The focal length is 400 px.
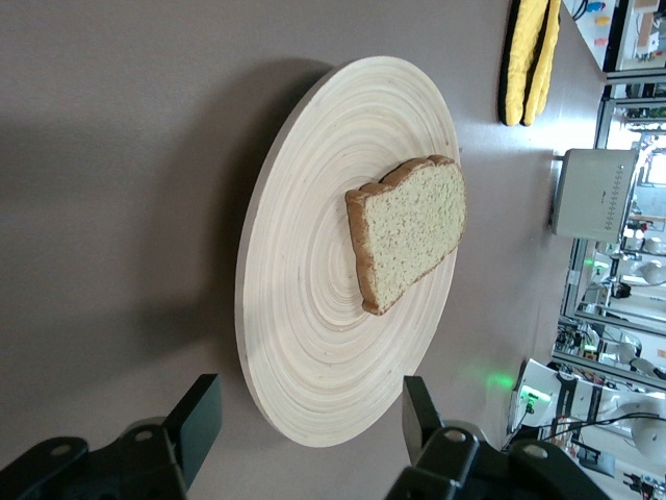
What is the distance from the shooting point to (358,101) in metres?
0.280

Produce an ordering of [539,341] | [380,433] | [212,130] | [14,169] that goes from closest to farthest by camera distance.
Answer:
[14,169]
[212,130]
[380,433]
[539,341]

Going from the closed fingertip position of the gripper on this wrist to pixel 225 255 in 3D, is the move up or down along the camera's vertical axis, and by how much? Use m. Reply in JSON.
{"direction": "up", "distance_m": 0.061}

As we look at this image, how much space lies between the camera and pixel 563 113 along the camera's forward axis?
1061 mm

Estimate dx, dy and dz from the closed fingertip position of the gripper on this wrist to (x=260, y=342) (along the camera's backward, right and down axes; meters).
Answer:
(-0.076, -0.035, -0.010)

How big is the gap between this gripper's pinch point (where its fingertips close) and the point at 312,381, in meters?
0.149

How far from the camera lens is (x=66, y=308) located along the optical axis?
186 millimetres

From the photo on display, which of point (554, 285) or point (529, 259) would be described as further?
point (554, 285)

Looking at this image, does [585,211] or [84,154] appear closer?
[84,154]

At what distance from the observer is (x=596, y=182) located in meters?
1.078

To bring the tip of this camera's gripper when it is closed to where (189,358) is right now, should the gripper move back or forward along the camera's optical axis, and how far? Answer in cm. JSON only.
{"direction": "forward", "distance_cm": 8.2}

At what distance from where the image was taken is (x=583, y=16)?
1.077 m

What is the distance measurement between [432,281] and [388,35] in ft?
0.789

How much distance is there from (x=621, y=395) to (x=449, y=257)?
1.050 m

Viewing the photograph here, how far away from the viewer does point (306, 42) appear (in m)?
0.278

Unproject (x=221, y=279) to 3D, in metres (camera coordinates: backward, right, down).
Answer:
(-0.255, -0.073, 0.016)

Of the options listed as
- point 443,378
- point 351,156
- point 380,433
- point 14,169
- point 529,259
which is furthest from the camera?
point 529,259

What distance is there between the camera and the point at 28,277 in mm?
172

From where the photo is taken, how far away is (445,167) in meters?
0.372

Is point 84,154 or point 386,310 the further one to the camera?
point 386,310

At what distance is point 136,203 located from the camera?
204mm

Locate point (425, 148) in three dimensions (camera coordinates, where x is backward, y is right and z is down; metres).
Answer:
(-0.373, 0.082, -0.098)

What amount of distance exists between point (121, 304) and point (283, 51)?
0.185m

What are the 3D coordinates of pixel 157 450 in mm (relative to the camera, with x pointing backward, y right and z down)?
(-103, -46, 51)

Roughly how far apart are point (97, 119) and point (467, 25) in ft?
1.493

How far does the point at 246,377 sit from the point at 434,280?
0.845 ft

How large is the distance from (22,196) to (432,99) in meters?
0.295
